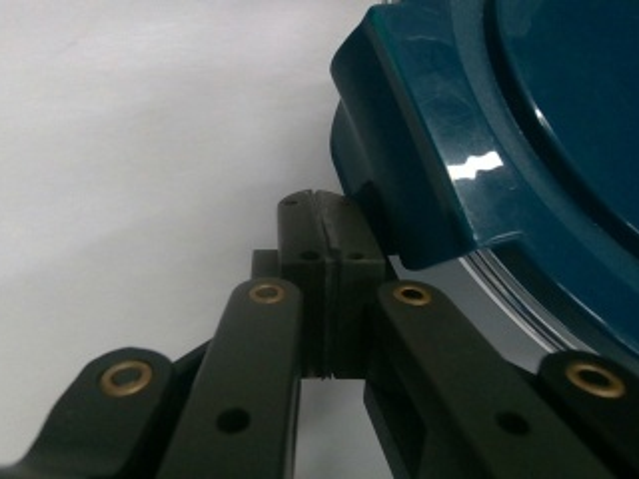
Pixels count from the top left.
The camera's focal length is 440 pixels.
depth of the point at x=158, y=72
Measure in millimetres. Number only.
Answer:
175
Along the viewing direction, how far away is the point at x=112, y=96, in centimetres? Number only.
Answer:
16.6
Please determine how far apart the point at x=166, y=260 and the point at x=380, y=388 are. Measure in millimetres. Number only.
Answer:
100
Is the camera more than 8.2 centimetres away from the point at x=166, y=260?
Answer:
Yes
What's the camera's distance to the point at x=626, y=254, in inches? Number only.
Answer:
3.4
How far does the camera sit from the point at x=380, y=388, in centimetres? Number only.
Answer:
8.0
